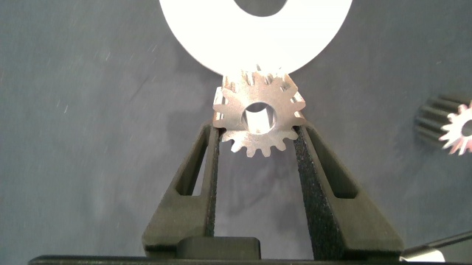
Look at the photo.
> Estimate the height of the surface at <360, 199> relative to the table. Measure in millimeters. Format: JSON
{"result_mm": 143}
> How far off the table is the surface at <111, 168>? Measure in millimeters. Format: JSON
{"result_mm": 0}
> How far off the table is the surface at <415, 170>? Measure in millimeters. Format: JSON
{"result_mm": 0}
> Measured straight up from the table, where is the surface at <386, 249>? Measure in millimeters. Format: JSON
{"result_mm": 158}
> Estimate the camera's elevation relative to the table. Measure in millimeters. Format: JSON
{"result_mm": 201}
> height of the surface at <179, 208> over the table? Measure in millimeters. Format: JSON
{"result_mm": 140}
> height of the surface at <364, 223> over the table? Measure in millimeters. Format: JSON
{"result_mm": 151}
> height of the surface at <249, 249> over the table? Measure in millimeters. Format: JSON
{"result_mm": 155}
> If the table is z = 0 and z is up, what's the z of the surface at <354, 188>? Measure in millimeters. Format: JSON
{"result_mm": 138}
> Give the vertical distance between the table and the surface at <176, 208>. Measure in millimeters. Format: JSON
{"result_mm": 140}
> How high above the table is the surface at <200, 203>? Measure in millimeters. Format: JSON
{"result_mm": 139}
